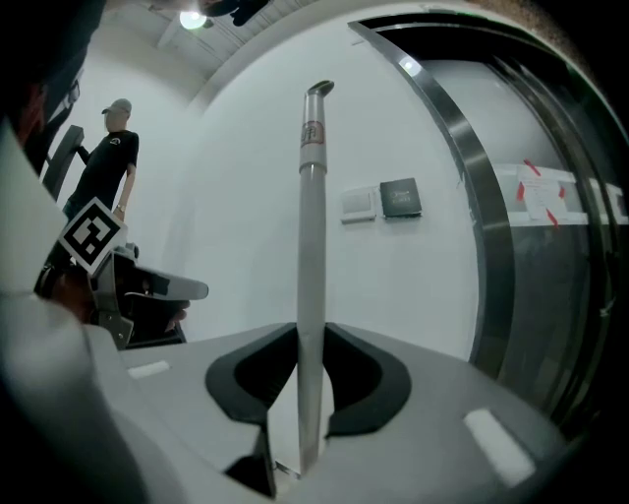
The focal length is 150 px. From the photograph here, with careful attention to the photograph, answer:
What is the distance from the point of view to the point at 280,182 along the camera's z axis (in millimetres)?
470

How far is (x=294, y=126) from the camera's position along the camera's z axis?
476 millimetres

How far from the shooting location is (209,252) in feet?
2.15

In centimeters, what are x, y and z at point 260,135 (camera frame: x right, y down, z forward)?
(-25.3, -53.7, 56.9)

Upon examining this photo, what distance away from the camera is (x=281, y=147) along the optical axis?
0.49m

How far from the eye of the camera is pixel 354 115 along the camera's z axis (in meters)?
0.36

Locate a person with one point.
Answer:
[109, 158]

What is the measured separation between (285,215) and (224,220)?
36.5 cm

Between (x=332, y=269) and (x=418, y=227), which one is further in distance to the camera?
(x=332, y=269)

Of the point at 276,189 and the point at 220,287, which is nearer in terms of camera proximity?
the point at 276,189

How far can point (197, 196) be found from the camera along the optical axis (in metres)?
0.85

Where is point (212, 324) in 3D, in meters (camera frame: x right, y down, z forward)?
(-0.513, 0.372, 0.613)

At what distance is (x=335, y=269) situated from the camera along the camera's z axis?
356 mm

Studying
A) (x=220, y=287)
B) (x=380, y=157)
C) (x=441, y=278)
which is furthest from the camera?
(x=220, y=287)

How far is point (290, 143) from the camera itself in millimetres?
472

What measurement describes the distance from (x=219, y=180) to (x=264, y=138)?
0.35 metres

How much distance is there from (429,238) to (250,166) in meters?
0.69

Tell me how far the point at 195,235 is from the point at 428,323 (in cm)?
115.0
